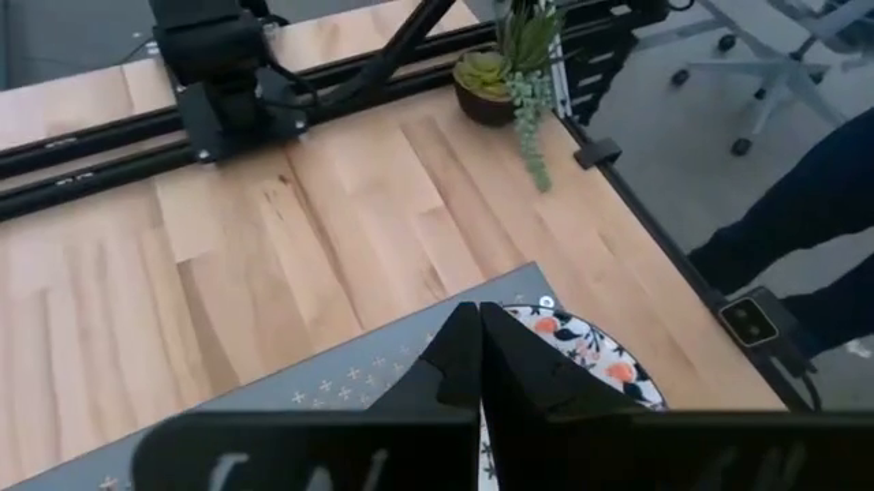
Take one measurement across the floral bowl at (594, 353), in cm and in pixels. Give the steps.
True size ≈ 7.3 cm
Opposite edges: (528, 304), (664, 400)
Size in the image = √((664 - 528)² + (400 - 304)²) = 166 px
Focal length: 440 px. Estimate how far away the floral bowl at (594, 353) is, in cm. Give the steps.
Depth = focal length · true size / size in the image = 440 · 7.3 / 166 = 19.3 cm
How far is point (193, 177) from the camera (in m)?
0.48
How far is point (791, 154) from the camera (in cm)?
173.0
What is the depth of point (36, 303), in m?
0.40
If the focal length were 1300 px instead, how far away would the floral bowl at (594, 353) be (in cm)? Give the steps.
Depth = focal length · true size / size in the image = 1300 · 7.3 / 166 = 57.2 cm
